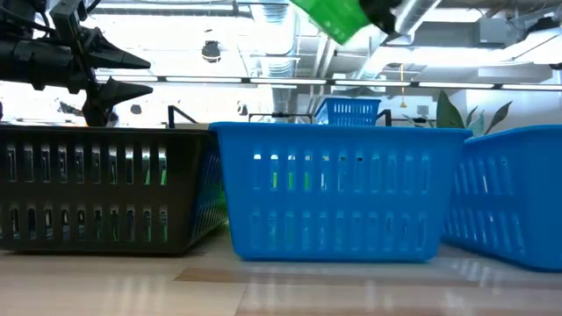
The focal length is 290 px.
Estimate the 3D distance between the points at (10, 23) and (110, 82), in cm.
12.9
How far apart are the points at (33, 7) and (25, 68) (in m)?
0.101
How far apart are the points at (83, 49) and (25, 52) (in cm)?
8.3
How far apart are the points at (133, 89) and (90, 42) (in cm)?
8.3
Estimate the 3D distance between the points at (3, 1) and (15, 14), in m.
0.017
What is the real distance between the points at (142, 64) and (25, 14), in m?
0.161
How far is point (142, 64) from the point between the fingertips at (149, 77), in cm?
2.6
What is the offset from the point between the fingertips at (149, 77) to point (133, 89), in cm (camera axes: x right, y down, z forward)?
-2.6, 1.7, 0.5
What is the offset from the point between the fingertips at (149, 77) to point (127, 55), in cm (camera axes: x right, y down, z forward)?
-1.8, -2.3, -2.7
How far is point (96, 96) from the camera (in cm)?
42.2
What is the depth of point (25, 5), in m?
0.385
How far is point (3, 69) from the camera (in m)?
0.366
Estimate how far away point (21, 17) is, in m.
0.381
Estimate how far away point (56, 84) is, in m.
0.391
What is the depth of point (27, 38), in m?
0.407
